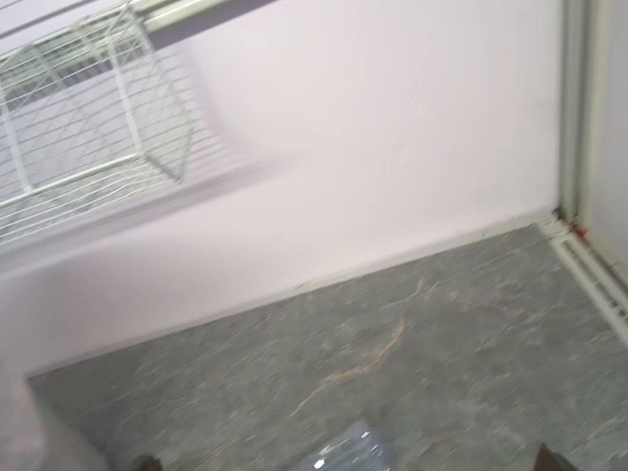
Prompt: How far is pixel 384,239 from me, looking through this camera?
Response: 61.8 cm.

Prompt: how far away is pixel 268,254 from the camera in this shot
Response: 62.9 cm.

Prompt: checking depth order, pixel 102,236 or pixel 145,16 nearer the camera?
Response: Pixel 145,16.

Prompt: Not the pixel distance, the real one: how far is pixel 102,236 from pixel 268,254?
Response: 23.3 cm.

Prompt: For this photo, is pixel 510,419 or pixel 10,72 closer to the camera?
Response: Pixel 510,419.

Prompt: Does the gap between the lens and pixel 482,314 exceed 22 cm?
Response: Yes.

Prompt: Work out how far pixel 145,16 is from pixel 510,419.
Response: 52.8 cm.

